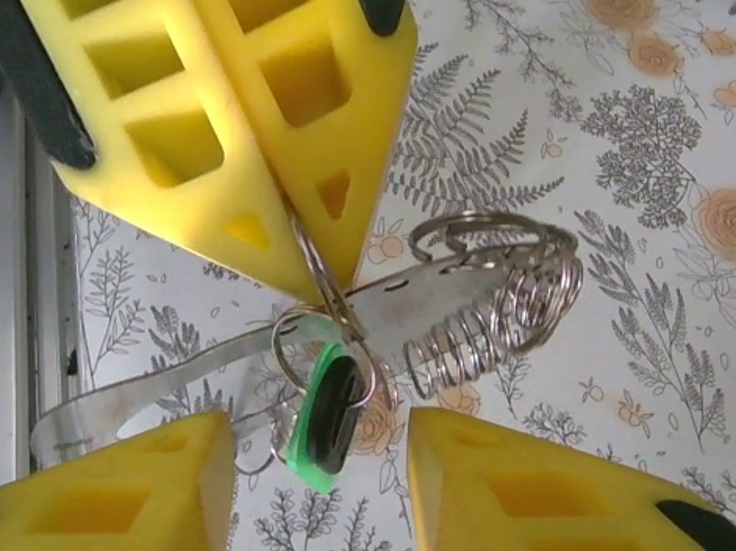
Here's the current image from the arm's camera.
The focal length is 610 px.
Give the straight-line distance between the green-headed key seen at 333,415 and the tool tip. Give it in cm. Approximately 0.4 centimeters.
